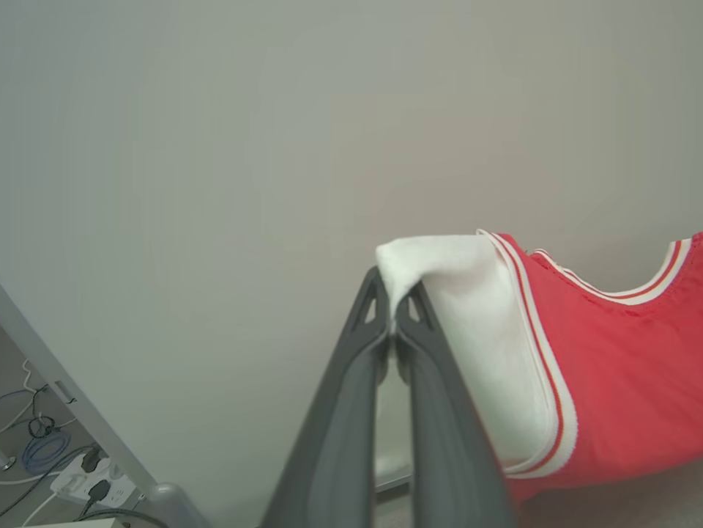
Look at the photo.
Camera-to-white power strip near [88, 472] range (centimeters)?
82.0
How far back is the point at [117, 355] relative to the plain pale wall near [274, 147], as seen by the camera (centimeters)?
7.8
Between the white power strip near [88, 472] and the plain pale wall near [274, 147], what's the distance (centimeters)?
91.8
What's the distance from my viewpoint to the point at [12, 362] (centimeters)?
141.1
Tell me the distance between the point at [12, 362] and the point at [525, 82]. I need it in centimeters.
191.5
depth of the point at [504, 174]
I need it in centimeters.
36.7
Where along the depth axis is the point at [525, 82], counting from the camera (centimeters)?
32.6
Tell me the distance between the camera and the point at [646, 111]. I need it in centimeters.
35.8
